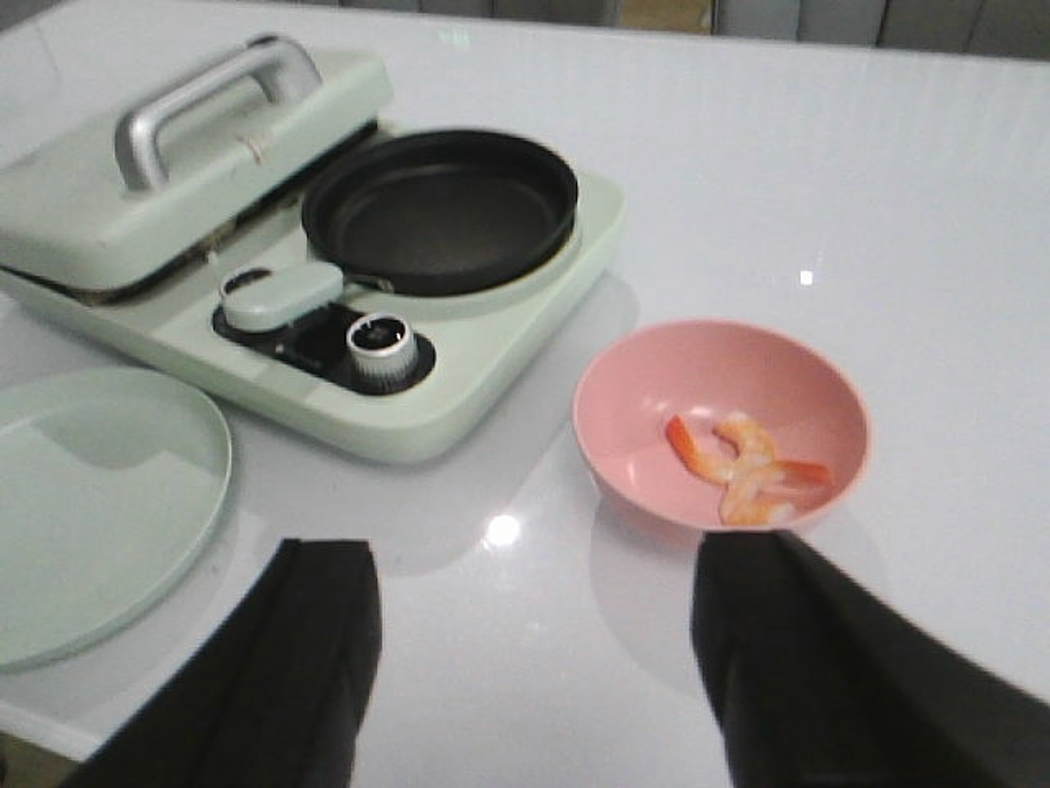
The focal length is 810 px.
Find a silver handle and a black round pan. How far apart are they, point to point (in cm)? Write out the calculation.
Silver handle: at (274, 61), depth ≈ 47.0 cm
Black round pan: at (435, 212), depth ≈ 49.7 cm
Gap across the image ≈ 12.1 cm
Depth gap = 49.7 - 47.0 = 2.7 cm
Total distance = sqrt(gap across the image^2 + depth gap^2) = sqrt(12.1^2 + 2.7^2) = 12.4 cm
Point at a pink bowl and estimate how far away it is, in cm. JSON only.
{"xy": [698, 370], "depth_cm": 41.4}
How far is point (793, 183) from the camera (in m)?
0.611
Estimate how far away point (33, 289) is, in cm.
46.3
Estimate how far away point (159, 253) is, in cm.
42.4
